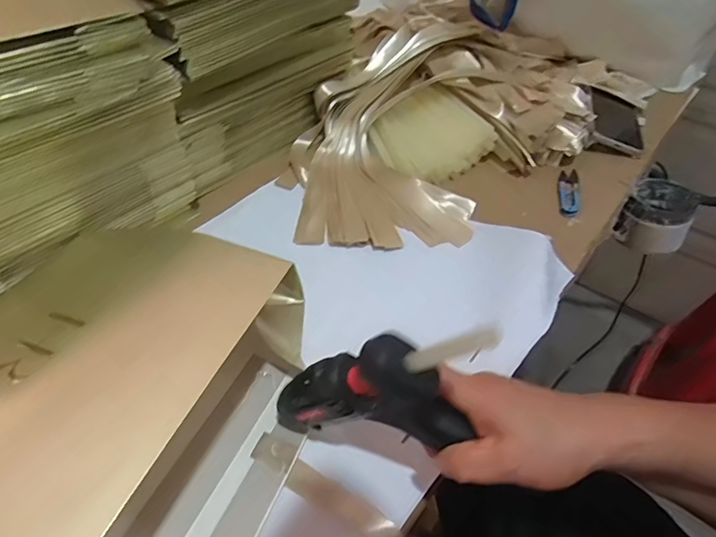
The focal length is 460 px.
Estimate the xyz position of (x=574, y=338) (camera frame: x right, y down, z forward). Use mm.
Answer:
(623, 203, 1418)

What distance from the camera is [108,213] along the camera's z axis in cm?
51.7

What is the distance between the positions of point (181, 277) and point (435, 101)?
1.484 feet

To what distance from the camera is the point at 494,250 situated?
0.56 m

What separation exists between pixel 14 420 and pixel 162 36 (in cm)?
45.0

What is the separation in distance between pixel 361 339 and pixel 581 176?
15.26 inches

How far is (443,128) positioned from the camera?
691 millimetres

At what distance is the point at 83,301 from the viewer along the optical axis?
544mm

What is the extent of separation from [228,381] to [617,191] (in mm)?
568

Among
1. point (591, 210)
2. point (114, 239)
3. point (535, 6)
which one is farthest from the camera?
point (535, 6)

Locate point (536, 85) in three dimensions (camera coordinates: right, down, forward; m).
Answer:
(0.278, -0.290, 0.765)

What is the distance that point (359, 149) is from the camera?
66.7cm

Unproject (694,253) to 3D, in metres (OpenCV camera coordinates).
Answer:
(0.834, -0.037, 1.253)

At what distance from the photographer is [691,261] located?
4.151ft

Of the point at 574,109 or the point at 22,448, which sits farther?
the point at 574,109

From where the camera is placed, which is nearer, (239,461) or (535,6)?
(239,461)

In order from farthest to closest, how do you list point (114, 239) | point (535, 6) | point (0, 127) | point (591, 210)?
point (535, 6)
point (591, 210)
point (114, 239)
point (0, 127)

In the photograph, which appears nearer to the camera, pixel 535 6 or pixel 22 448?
pixel 22 448

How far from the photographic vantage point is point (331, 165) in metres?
0.65

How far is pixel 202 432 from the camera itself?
43.5 cm

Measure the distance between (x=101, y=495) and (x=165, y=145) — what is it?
408 mm

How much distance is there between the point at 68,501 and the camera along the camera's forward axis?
0.47 metres

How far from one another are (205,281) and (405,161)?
12.59 inches
